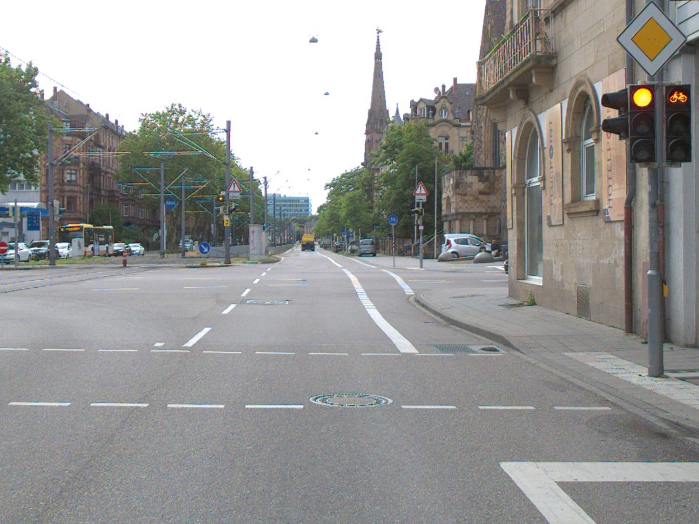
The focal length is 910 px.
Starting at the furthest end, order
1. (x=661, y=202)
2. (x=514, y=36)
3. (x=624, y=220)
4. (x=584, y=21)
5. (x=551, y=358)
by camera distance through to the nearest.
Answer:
(x=514, y=36) → (x=584, y=21) → (x=624, y=220) → (x=661, y=202) → (x=551, y=358)

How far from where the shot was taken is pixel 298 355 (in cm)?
1194

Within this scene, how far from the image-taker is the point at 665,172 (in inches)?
506

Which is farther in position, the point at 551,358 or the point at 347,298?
the point at 347,298

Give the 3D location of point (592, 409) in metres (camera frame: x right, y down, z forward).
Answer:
(2.15, 1.24, 8.20)

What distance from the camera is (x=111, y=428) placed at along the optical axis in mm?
7081

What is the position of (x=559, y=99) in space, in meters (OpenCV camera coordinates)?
(4.03, -2.98, 17.55)

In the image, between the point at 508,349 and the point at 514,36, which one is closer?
the point at 508,349

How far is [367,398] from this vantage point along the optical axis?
28.3ft

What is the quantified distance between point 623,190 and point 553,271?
4.24 m

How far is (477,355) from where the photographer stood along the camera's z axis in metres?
12.1

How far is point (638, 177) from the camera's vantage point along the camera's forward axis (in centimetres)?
1347

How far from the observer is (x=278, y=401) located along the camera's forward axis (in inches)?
329

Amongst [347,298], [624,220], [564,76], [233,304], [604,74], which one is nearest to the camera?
[624,220]

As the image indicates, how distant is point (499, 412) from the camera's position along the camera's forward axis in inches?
312

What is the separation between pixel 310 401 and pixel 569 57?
35.1 feet

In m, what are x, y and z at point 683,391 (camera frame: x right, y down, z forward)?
(3.27, 1.21, 9.06)

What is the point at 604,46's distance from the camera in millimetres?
14916

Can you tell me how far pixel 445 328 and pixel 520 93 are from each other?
6053 millimetres

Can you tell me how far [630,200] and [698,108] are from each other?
1752mm

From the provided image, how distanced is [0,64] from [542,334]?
68.8 meters

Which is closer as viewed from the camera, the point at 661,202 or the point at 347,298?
the point at 661,202

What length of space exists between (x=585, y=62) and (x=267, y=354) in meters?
7.96
